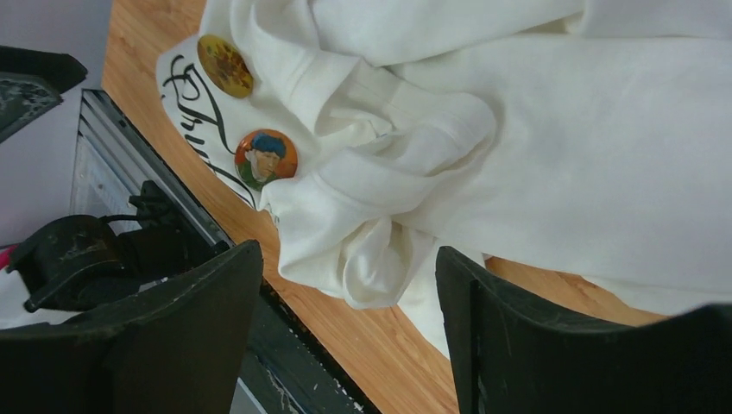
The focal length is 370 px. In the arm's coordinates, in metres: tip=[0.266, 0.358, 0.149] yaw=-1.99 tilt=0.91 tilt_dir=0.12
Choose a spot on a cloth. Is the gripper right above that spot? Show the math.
Cloth: pixel (526, 148)
Going straight down, the gripper lands at: (432, 218)
Offset right in the picture ≈ 0.048 m
Offset up in the picture ≈ 0.040 m
Picture right, in the arm's axes = (cos(yaw), sin(yaw)) = (cos(-1.99), sin(-1.99)) = (-0.407, -0.913)
Picture up, in the arm's axes = (-sin(yaw), cos(yaw)) = (0.913, -0.407)
Move = offset right × picture right + offset up × picture up = 0.048 × (-0.407, -0.913) + 0.040 × (0.913, -0.407) = (0.017, -0.060) m
New position = tip + move = (0.266, 0.358) + (0.017, -0.060) = (0.283, 0.298) m
Distance to move = √(0.017² + (-0.060)²) = 0.062 m
Lined up (within 0.02 m)? 0.062 ≥ 0.02, so no
